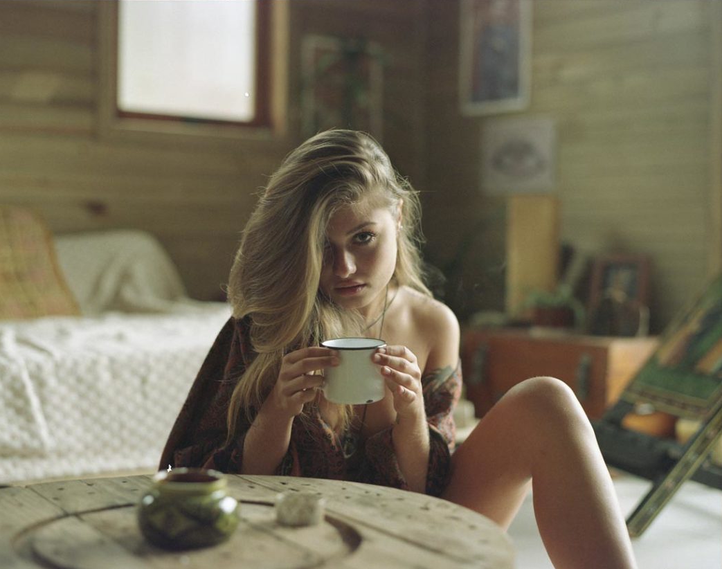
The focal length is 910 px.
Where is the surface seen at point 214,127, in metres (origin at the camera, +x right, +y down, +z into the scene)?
(-0.69, -0.74, 4.31)

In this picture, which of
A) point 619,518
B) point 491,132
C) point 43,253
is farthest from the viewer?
point 491,132

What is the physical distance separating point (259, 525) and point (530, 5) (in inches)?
145

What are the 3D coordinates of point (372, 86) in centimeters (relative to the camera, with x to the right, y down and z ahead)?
(6, -101, 466)

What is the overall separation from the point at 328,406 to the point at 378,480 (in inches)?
5.6

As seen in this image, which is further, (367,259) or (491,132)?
(491,132)

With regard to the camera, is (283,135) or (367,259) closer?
(367,259)

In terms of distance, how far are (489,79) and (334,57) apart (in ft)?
2.53

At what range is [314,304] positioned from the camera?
1.43 m

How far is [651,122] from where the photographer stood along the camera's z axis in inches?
149

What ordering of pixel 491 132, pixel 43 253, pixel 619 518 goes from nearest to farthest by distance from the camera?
pixel 619 518
pixel 43 253
pixel 491 132

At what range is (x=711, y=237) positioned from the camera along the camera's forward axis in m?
3.54

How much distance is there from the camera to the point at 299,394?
49.8 inches

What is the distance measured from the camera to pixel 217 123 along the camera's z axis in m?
4.32

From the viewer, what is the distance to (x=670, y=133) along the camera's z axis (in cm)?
373

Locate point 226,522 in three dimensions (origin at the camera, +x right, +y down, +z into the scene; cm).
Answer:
(-14, 24, 93)

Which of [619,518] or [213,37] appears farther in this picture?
[213,37]

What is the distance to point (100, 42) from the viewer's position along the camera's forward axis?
3954 millimetres

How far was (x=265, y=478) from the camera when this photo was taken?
124 centimetres

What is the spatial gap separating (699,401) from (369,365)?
1.66 metres

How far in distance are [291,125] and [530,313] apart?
159 cm

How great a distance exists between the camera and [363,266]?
139 centimetres

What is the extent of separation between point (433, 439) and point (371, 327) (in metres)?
0.23
